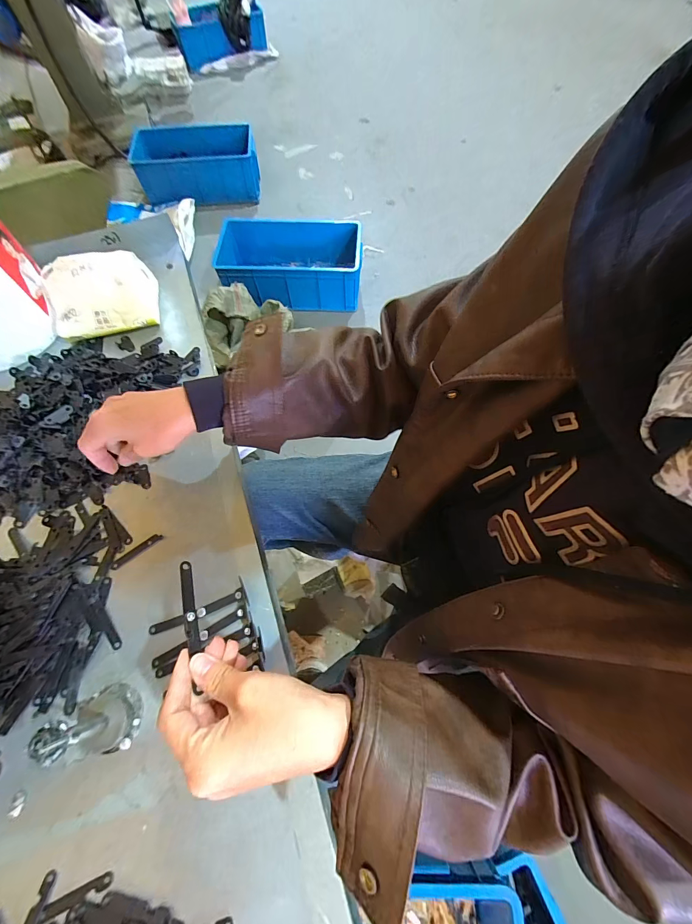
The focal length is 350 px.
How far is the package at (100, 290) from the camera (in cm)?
43.9
